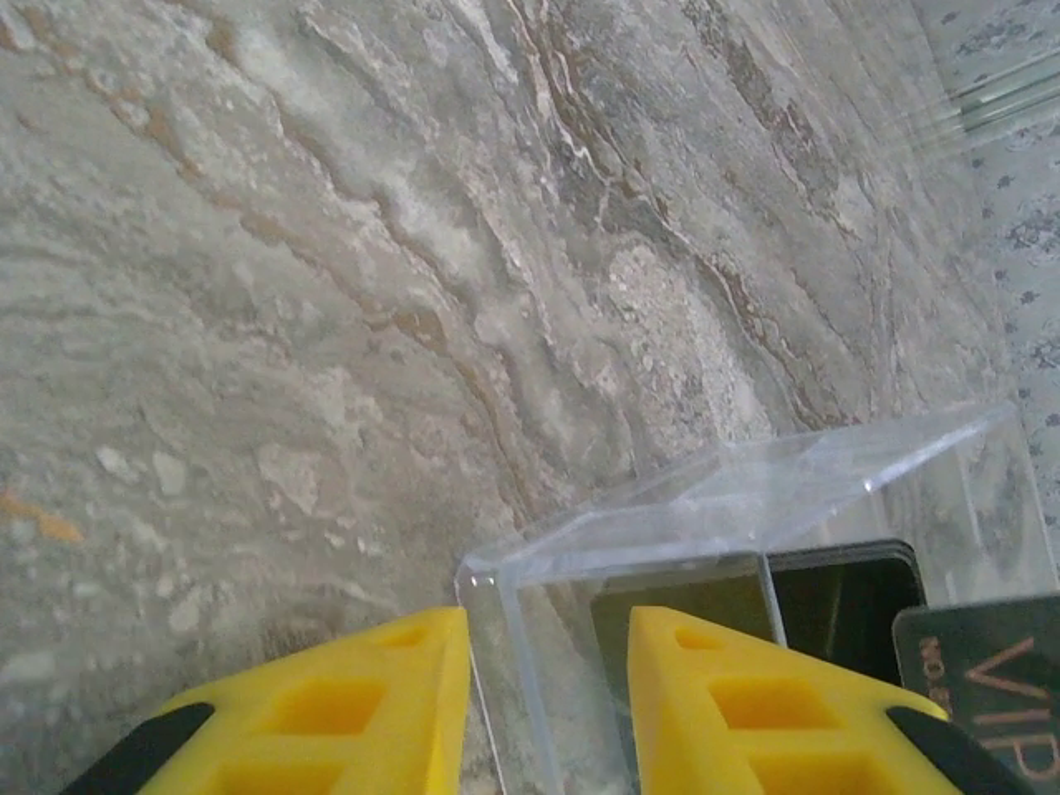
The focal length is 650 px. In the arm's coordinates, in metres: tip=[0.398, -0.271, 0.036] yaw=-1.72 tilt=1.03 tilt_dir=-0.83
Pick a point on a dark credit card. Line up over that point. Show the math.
Dark credit card: pixel (984, 661)
Going straight down, the gripper lands at: (458, 635)
Offset right in the picture: about 0.041 m
Offset up in the picture: about -0.003 m
Picture right, in the arm's axes = (cos(yaw), sin(yaw)) = (cos(-1.72), sin(-1.72)) = (-0.149, -0.989)
Picture up, in the arm's axes = (-sin(yaw), cos(yaw)) = (0.989, -0.149)
Move = offset right * picture right + offset up * picture up = 0.041 * (-0.149, -0.989) + (-0.003) * (0.989, -0.149) = (-0.009, -0.040) m
Target = tip + move = (0.398, -0.271) + (-0.009, -0.040) = (0.389, -0.311) m
Distance to move = sqrt((-0.009)^2 + (-0.040)^2) = 0.041 m
Already lined up (within 0.02 m)? 0.041 >= 0.02, so no
